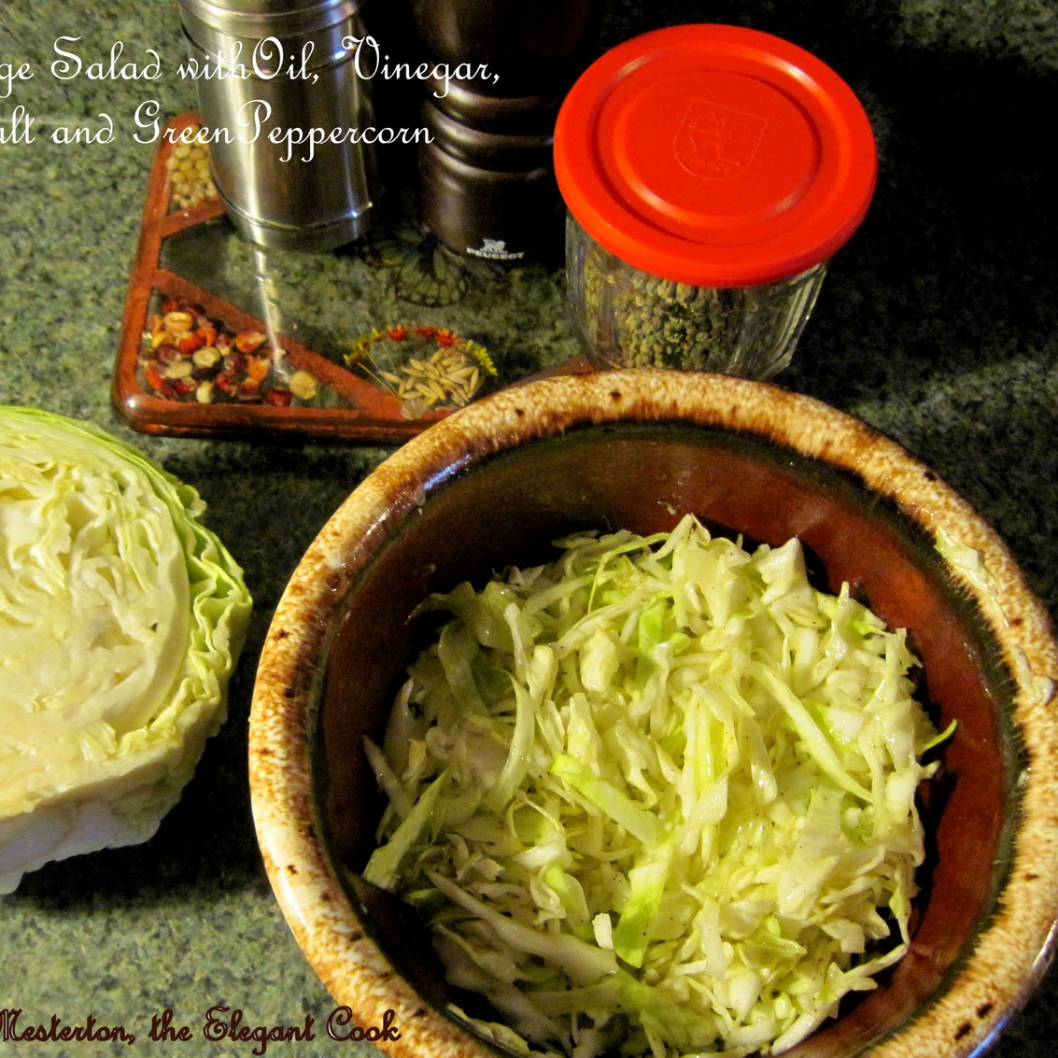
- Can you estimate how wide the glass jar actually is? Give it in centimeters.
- 8.7 cm or so.
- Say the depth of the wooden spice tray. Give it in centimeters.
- Depth: 55.9 cm.
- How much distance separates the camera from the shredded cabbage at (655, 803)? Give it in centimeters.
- Around 43.0 cm.
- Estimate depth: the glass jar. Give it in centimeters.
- Maybe 45.0 cm.
